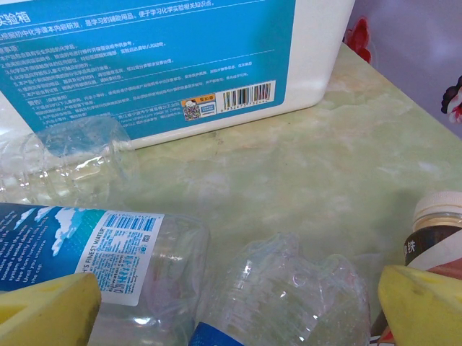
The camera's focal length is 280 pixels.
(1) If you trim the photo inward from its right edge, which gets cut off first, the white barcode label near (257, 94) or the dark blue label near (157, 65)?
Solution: the white barcode label
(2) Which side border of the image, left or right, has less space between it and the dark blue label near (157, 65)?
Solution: left
